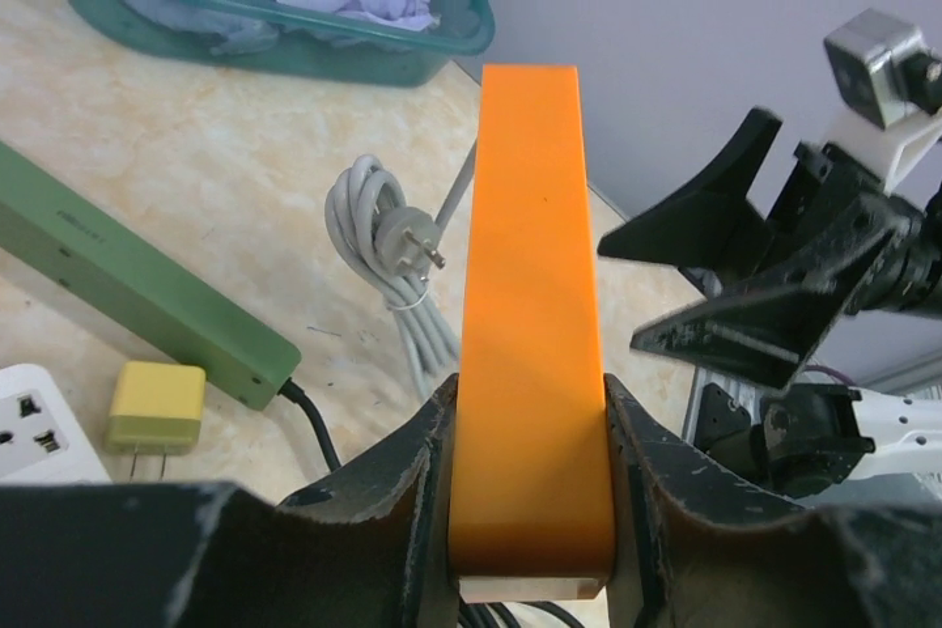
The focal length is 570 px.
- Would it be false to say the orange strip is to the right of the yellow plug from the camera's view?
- No.
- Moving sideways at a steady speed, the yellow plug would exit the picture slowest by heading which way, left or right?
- Right.
